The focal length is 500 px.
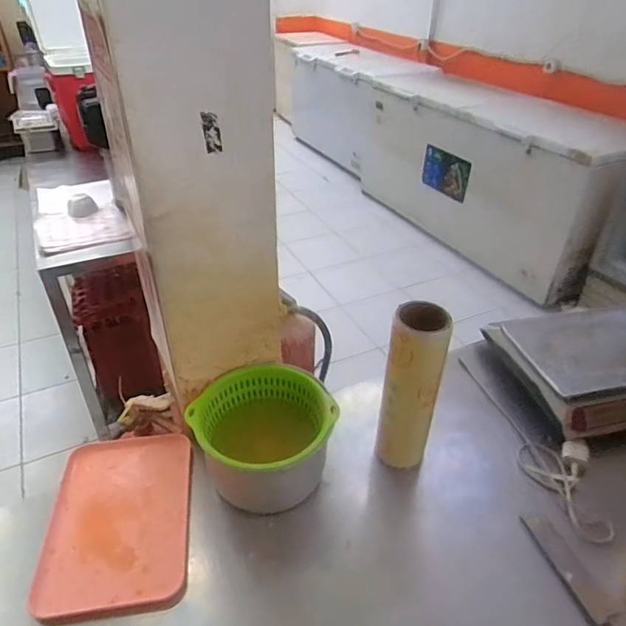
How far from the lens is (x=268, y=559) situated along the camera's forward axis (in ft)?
2.58

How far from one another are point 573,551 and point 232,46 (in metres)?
0.93

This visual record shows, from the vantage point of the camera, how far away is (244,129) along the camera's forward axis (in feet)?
2.29

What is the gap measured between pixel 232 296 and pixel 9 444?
66.96 inches

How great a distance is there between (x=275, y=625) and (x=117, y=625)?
22.6 centimetres

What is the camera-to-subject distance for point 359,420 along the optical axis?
1.02 m

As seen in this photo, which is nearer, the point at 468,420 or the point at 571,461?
the point at 571,461

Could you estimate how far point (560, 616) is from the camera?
0.76 m

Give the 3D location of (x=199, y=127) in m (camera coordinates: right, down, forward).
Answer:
(-0.153, -0.250, 0.670)

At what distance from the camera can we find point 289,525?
2.693 ft

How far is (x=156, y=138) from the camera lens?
64.9 centimetres

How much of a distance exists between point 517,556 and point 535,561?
2.9cm

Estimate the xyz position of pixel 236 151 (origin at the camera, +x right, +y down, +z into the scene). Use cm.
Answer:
(-10.9, -23.0, 70.9)

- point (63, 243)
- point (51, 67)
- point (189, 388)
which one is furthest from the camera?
point (51, 67)

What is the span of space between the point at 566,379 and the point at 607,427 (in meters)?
0.12

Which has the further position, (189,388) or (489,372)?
(489,372)

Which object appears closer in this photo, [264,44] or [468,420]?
[264,44]

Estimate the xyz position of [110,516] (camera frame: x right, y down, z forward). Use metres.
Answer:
(-0.342, 0.343, 0.838)

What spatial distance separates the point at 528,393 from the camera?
1108mm

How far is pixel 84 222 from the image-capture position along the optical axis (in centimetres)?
170.2

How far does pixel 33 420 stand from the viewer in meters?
2.16

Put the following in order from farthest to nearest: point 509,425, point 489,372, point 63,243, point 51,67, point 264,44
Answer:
point 51,67 → point 63,243 → point 489,372 → point 509,425 → point 264,44

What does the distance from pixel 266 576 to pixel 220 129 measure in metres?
0.67
